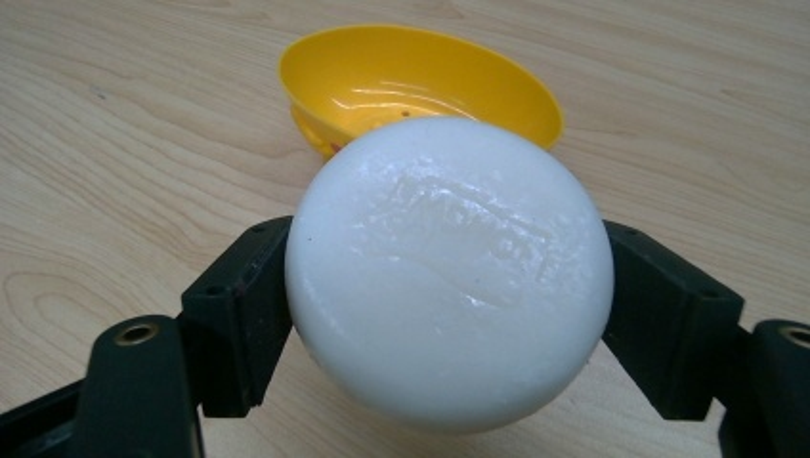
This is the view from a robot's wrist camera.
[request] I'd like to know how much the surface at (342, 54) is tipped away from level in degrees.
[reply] Approx. 62 deg
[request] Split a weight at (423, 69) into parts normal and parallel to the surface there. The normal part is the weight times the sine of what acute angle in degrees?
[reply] Approx. 21 deg
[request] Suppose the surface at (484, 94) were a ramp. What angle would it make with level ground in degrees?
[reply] Approx. 65 deg
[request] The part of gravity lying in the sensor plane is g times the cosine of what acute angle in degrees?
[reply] Approx. 58 deg
